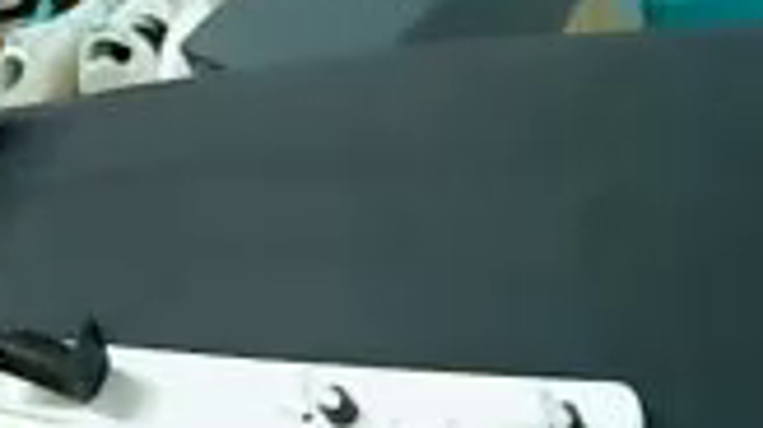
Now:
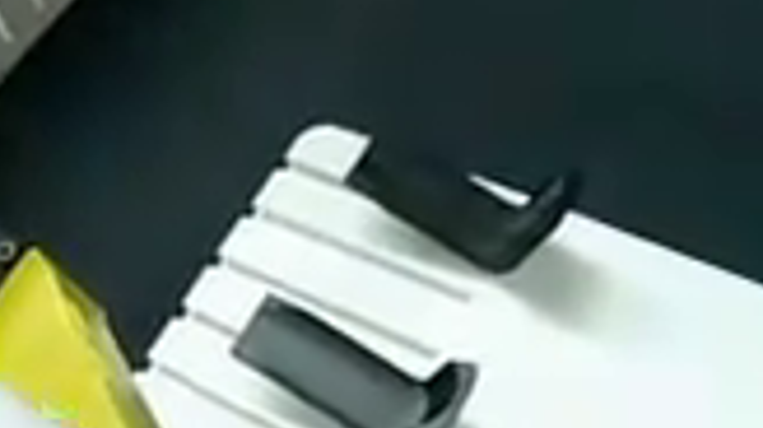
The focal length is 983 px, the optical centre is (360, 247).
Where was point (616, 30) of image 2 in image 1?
[197, 212]
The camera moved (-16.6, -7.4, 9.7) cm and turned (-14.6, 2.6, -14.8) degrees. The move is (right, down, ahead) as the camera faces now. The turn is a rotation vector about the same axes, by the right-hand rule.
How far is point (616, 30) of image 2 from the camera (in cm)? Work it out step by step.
Match in image 1: (197, 212)
Lens distortion: too large to triangulate
Depth by eye ≈ 33.5 cm
